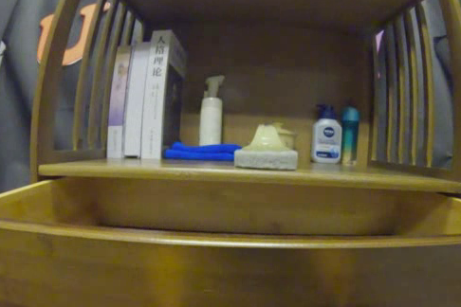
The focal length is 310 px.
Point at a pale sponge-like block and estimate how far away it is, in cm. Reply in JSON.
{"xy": [281, 160], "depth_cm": 33.6}
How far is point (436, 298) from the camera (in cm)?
14.5
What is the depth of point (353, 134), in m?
0.627
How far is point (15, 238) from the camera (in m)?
0.126
